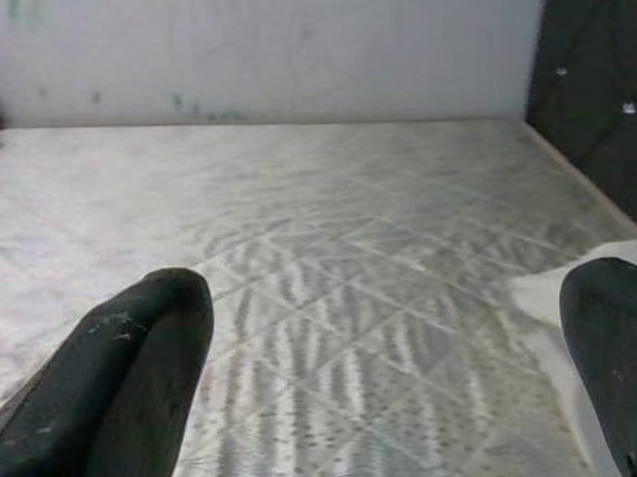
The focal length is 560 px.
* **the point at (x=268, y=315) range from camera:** 709mm
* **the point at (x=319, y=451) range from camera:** 527mm
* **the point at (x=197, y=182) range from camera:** 1049mm
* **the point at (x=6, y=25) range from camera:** 1234mm
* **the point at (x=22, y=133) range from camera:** 1280mm
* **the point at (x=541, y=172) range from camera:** 1056mm
